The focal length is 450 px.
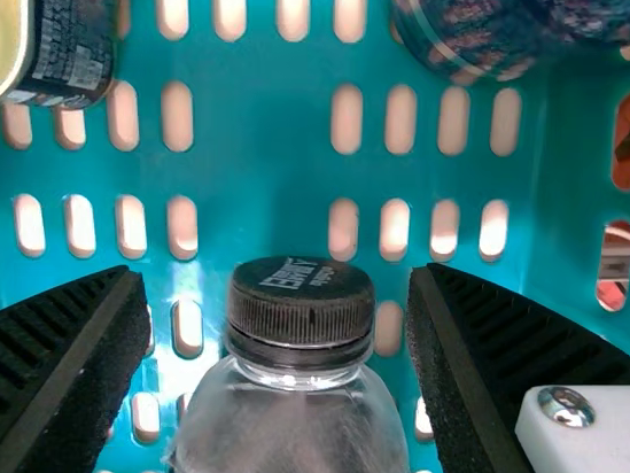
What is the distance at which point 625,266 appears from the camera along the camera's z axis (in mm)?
122

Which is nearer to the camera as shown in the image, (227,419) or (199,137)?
(227,419)

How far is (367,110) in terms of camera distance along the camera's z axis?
149mm

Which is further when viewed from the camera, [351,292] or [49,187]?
[49,187]

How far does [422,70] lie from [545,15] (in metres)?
0.068

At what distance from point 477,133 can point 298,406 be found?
0.346 ft

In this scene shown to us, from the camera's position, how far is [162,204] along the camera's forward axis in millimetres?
153

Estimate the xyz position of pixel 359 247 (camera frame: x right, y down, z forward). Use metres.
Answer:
(0.016, 0.004, 0.159)

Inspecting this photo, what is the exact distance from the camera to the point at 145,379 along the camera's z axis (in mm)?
168

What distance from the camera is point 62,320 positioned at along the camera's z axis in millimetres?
93

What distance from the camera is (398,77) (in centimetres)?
14.7

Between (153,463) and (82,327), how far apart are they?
0.112 m

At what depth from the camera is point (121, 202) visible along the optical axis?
0.499 feet

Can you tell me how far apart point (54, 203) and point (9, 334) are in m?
0.078

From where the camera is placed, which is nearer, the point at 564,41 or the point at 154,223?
the point at 564,41

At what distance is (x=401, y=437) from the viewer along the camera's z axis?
12.1cm

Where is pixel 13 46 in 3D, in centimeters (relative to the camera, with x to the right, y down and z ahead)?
(-6.5, -4.1, 9.4)
